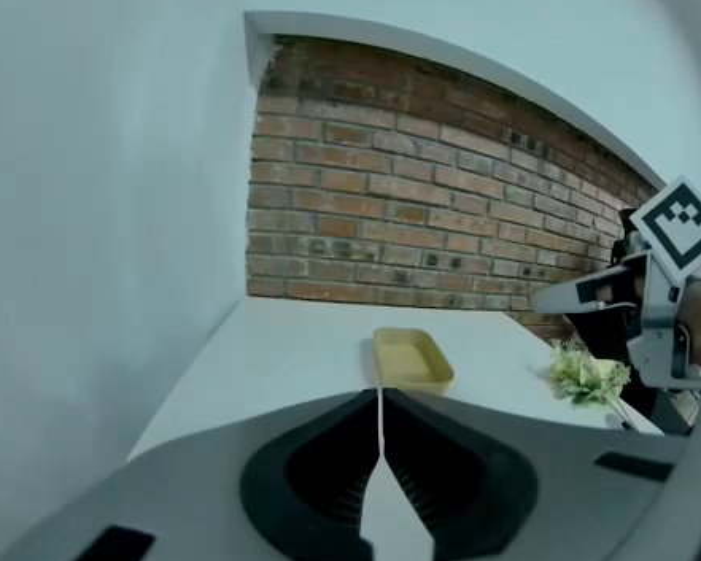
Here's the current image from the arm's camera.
> What's the distance between the shallow yellow tray at 412,358 and the spot at 169,379 (mm)? No need to be exact.
428
> How much distance lies between the spot at 209,159 and the spot at 420,239, point to point (mm)? No need to be exact.
530
> Am I right that the shallow yellow tray at 412,358 is closer to the camera than the spot at 433,261, or not? True or false?
True
> How far off is the spot at 395,402 from whoever took this picture (mm)? No need to be exact.
92
> depth from camera for the spot at 420,239
Report lengths in mm. No need to be exact.
634
> Is the spot at 209,159 less than 270 mm from the camera? True or false?
False
